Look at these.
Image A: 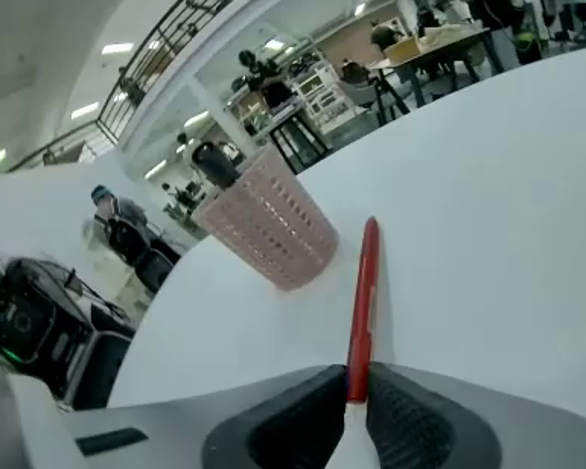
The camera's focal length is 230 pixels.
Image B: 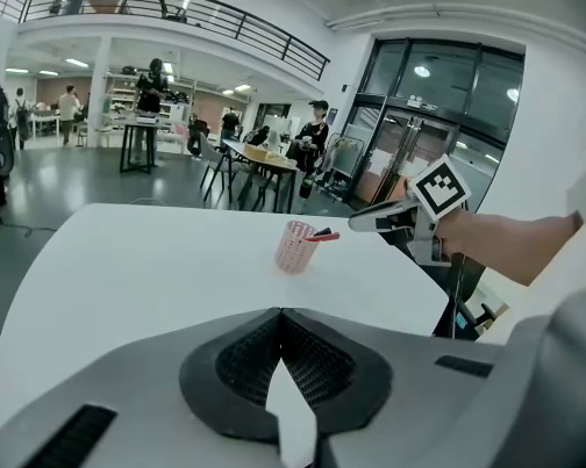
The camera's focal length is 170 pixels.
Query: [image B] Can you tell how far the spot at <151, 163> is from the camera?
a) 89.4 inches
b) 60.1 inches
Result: a
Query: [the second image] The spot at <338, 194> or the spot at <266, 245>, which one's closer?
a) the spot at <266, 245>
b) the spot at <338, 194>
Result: a
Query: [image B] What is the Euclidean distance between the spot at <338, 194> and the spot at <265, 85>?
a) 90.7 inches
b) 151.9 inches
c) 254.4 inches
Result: b
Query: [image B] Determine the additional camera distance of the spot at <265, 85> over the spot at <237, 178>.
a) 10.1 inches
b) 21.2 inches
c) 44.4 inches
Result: c
